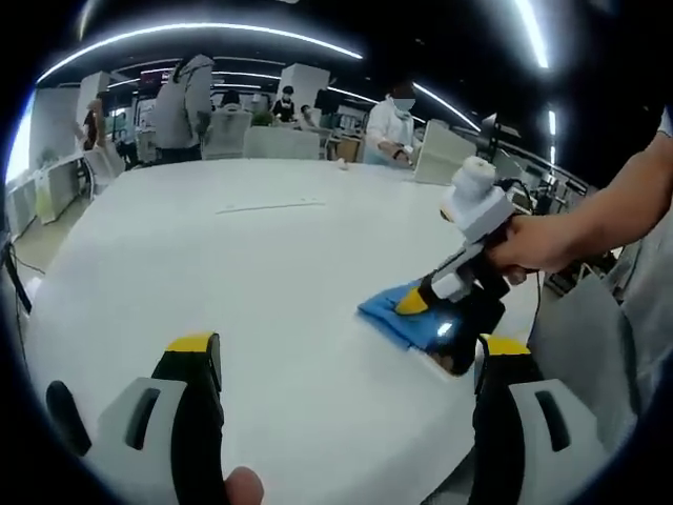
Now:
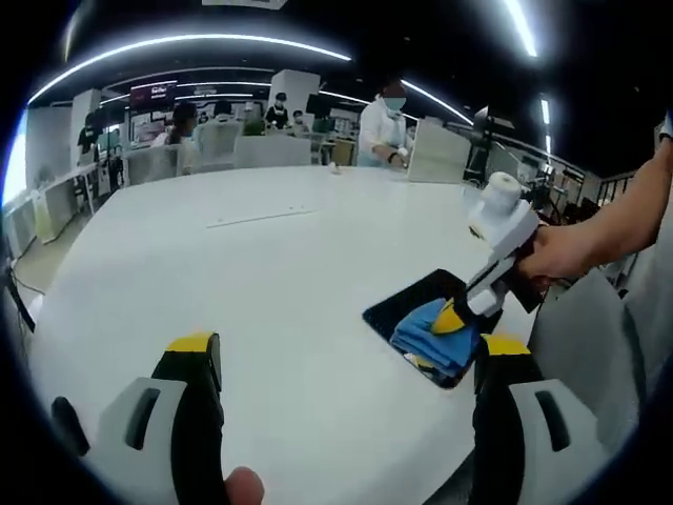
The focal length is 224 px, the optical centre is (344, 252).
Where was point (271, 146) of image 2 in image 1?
[279, 138]
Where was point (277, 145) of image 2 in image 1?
[284, 138]
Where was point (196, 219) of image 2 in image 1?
[201, 204]
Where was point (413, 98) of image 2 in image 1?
[422, 100]
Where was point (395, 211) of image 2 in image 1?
[401, 210]
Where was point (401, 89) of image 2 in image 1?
[411, 91]
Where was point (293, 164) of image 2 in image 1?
[299, 157]
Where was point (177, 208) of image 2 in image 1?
[182, 193]
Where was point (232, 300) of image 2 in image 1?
[239, 286]
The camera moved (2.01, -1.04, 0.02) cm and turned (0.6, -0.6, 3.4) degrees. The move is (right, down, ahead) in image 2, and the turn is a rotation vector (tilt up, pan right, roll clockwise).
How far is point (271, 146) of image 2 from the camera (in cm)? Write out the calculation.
In image 1: (279, 138)
Lens distortion: too large to triangulate
Depth ~ 120.3 cm
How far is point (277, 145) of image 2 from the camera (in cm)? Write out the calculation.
In image 1: (284, 138)
Lens distortion: too large to triangulate
Depth ~ 121.8 cm
